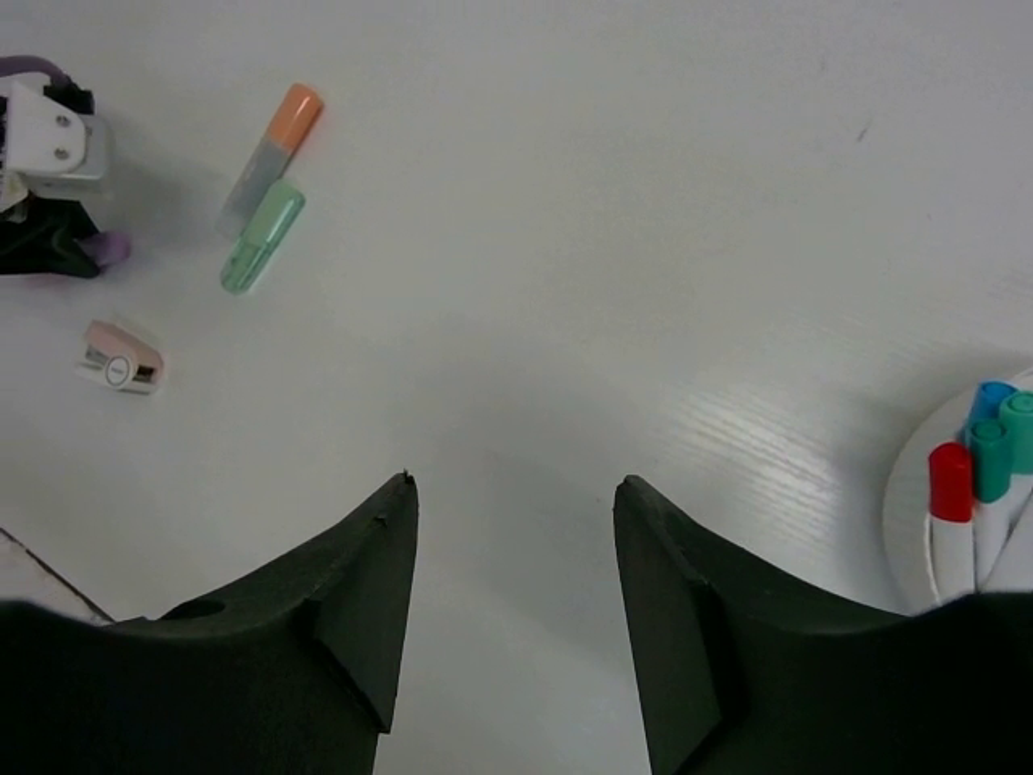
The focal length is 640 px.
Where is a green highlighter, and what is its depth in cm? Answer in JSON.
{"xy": [262, 238], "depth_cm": 43.2}
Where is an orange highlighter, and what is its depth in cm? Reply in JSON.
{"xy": [278, 144], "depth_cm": 43.5}
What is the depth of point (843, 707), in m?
0.050
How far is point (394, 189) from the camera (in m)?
0.418
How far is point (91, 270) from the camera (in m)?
0.465
